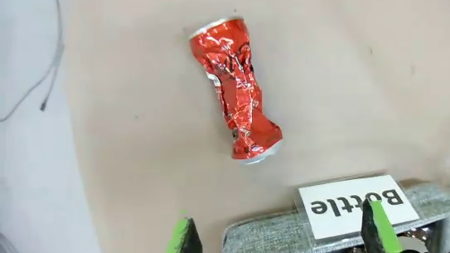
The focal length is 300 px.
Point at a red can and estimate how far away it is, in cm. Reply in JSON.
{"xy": [237, 91], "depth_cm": 24.4}
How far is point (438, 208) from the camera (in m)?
0.281
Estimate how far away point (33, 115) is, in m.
0.256
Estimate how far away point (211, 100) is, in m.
0.284
